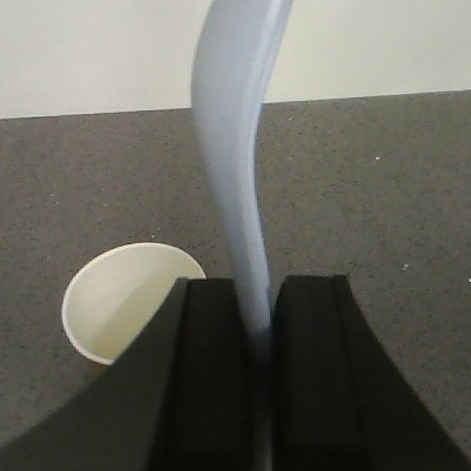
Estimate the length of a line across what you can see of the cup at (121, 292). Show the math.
Physical size ~ 8.7 cm
Endpoints: (69, 340), (172, 246)
Size in pixels = sqrt((172 - 69)**2 + (340 - 246)**2) = 139 px
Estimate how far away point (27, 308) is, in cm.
50.6
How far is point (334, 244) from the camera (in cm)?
56.3
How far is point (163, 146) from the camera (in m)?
0.67
